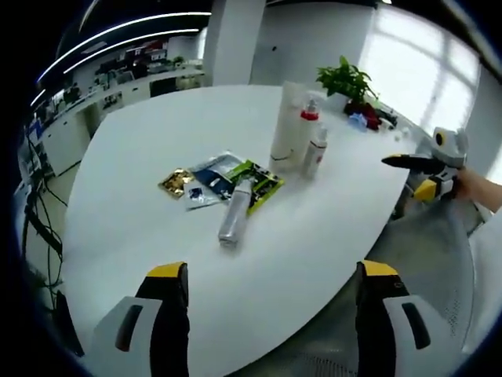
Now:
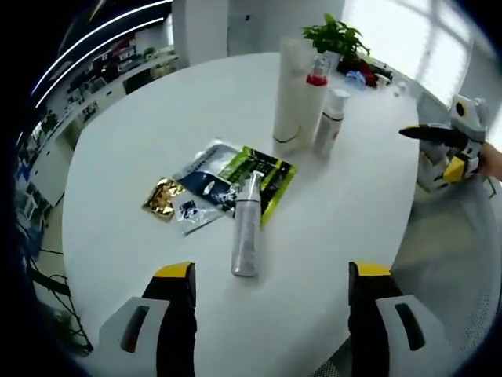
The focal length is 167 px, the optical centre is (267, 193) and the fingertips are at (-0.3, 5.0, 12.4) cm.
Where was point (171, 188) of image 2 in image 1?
[185, 177]
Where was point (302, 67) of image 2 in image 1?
[298, 105]
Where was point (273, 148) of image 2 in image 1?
[269, 164]
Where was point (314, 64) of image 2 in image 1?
[309, 103]
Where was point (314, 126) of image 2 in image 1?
[304, 151]
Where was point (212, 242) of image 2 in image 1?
[208, 219]
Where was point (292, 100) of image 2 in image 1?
[287, 128]
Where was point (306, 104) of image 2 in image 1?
[298, 132]
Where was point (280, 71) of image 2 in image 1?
[280, 105]
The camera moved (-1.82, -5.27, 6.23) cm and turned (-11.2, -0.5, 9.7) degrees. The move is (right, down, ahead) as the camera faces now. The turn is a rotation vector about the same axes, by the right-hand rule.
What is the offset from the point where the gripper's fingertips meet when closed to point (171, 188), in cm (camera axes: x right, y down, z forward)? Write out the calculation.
In image 1: (185, 177)
Lens distortion: significant, but it mostly cancels in the depth
With the camera's turn undone = (185, 177) rotated by (11.2, 0.5, -9.7) degrees = (180, 158)
Shift in y = 158 - 188 = -30 px
Pixels from centre = 158 - 193 = -35 px
Depth = (focal length * move down - pixels from centre * move ahead) / shift = (167 * (-5.27) - (-35) * 6.23) / (-30) = (-880.09 - (-218.05)) / (-30) = -662.04 / (-30) = 22.1 cm
Right of the camera: about -14.5 cm
Down from the camera: about -0.7 cm
Offset = (right, down, depth) - fingertips = (-14.5, -0.7, 22.1) - (-0.3, 5.0, 12.4) = (-14.2, -5.7, 9.7) cm
Between the fingers? no
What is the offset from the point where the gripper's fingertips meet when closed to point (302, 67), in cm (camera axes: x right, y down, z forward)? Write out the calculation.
In image 1: (298, 105)
Lens distortion: too large to triangulate
Depth by eye: about 15.7 cm
Right of the camera: about 4.2 cm
Down from the camera: about -15.3 cm
Offset = (right, down, depth) - fingertips = (4.2, -15.3, 15.7) - (-0.3, 5.0, 12.4) = (4.5, -20.3, 3.3) cm
Between the fingers? no
